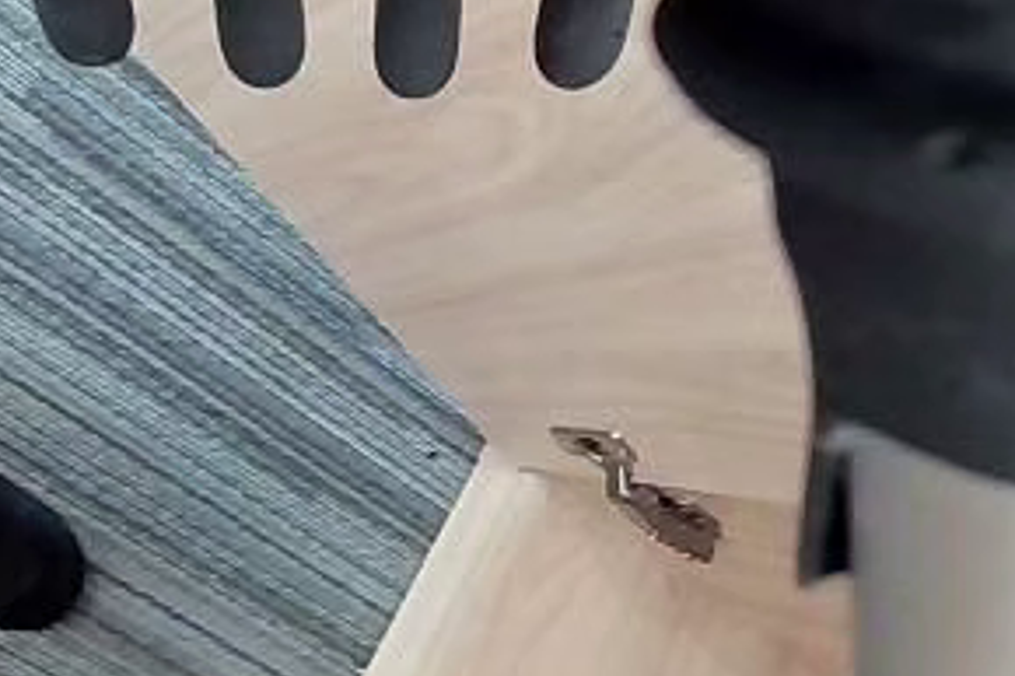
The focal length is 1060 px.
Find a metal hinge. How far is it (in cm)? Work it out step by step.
Location: (656, 509)
Endpoints: (569, 427), (711, 552)
Span in the image = √((711 - 569)² + (552 - 427)²) = 189 px
Actual span ≈ 10.6 cm
Depth = focal length × actual span / span in the image = 1060 × 10.6 / 189 = 59.4 cm
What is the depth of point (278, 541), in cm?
66.3
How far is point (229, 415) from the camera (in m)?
0.657
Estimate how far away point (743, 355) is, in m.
0.405
